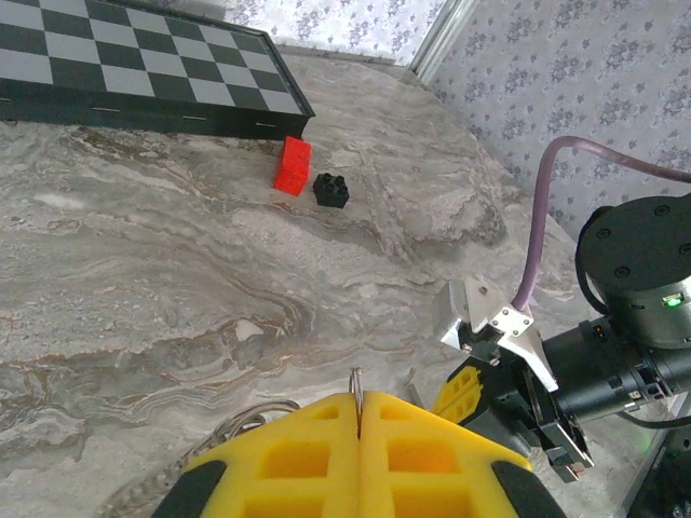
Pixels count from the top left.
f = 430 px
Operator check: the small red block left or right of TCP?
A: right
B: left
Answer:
B
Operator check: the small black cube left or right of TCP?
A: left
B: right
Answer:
A
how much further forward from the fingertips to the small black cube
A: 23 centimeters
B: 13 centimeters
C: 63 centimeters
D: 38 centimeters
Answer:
D
